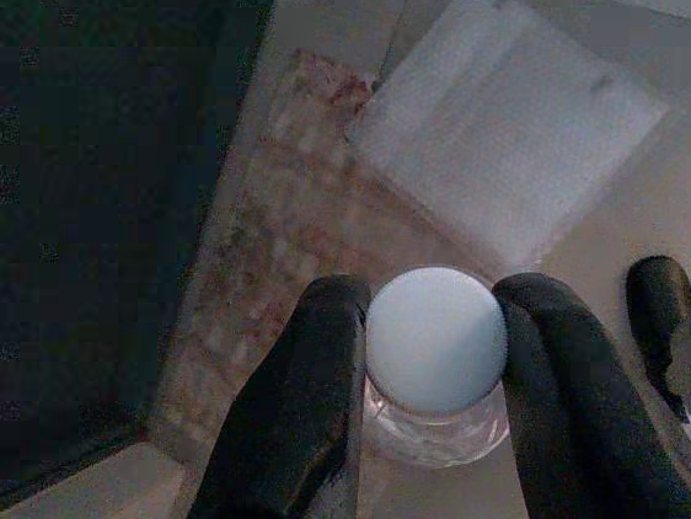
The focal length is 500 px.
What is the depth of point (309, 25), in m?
0.703
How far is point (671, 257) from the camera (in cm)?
58.3
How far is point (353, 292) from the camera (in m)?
0.090
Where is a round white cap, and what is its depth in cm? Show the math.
Position in the image: (435, 325)
Edge pixels: (436, 267), (436, 412)
Span in pixels = 412 - 267 = 145 px
Actual span ≈ 2.5 cm
Distance from the camera = focal length · actual span / span in pixels = 500 · 2.5 / 145 = 8.6 cm
